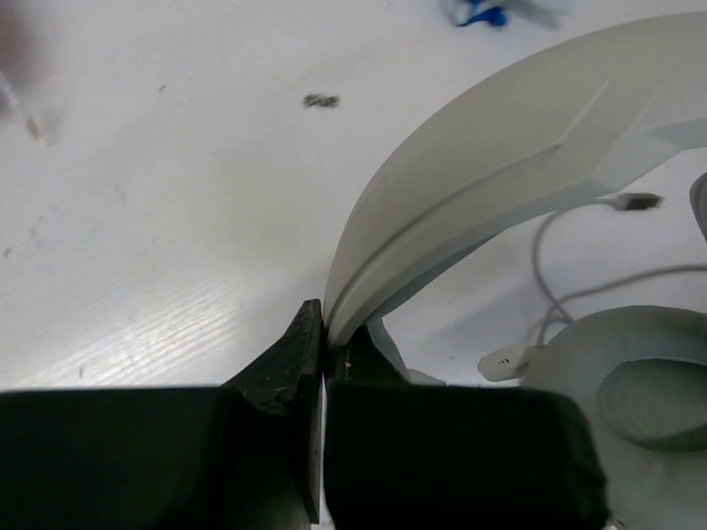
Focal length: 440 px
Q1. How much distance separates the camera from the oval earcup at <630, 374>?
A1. Close to 0.178 metres.

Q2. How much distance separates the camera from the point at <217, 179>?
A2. Close to 0.337 metres.

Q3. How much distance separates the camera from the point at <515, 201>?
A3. Close to 0.078 metres.

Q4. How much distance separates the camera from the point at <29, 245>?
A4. Close to 0.302 metres.

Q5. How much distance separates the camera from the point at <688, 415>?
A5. Close to 0.163 metres.

